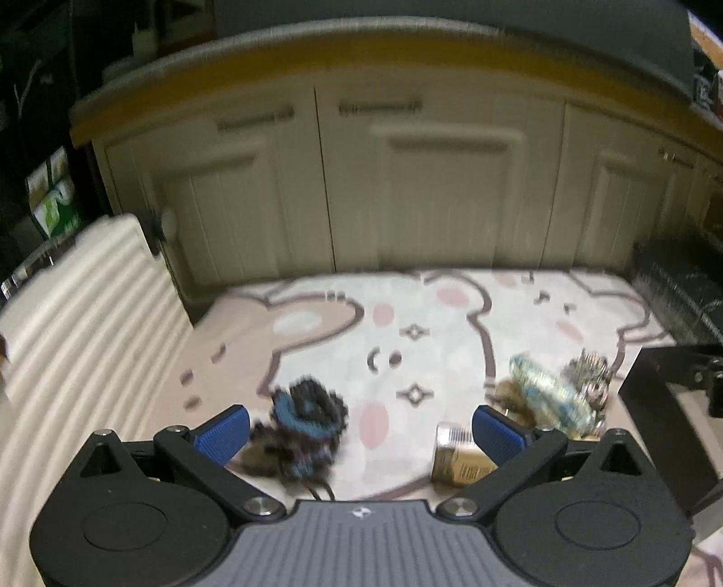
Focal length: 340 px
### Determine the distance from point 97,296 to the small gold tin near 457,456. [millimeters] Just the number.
369

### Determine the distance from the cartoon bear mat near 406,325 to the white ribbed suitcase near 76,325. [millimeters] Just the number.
378

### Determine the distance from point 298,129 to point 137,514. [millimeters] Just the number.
453

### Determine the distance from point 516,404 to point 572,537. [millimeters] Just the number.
254

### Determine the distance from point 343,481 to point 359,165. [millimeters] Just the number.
384

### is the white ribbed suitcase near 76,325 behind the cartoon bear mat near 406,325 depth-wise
No

